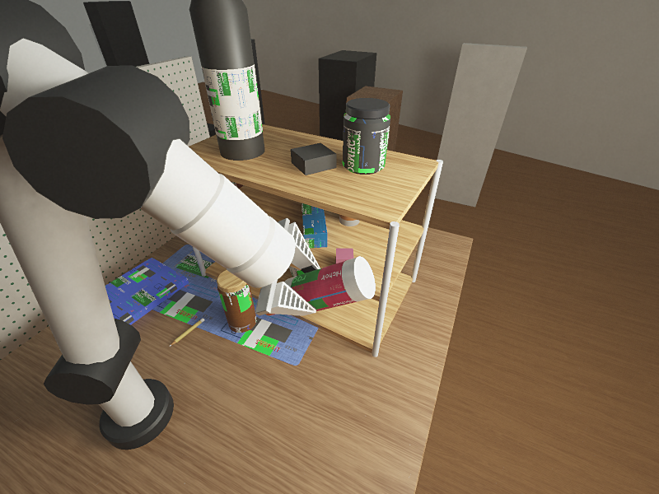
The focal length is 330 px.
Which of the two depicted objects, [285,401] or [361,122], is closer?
[361,122]

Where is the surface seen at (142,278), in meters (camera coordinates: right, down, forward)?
(-0.459, 0.078, 0.804)

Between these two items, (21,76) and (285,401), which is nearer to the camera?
(21,76)

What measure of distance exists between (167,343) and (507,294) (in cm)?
181.9

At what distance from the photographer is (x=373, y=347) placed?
640 mm

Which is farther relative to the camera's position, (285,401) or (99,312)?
(285,401)

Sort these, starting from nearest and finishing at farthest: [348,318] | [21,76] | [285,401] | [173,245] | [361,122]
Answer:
[21,76] < [361,122] < [285,401] < [348,318] < [173,245]

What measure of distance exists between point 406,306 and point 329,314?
183 millimetres

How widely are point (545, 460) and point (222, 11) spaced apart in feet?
5.50

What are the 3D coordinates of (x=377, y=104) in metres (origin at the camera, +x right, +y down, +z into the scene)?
(0.078, -0.233, 0.534)

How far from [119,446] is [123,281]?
403 millimetres

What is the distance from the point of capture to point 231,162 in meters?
0.62

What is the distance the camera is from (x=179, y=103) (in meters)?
0.26

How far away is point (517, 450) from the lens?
49.46 inches

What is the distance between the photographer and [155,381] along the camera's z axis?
579 mm

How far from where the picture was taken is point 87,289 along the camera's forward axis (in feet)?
1.16

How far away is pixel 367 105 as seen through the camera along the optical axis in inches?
20.75

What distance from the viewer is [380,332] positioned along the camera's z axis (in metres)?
0.61

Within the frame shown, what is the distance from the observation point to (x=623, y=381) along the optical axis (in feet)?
4.84

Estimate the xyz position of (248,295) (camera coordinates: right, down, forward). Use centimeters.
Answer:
(-16.1, 9.6, 65.1)

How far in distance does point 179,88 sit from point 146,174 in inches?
39.84

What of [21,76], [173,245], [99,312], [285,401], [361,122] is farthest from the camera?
[173,245]

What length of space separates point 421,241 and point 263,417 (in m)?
0.48
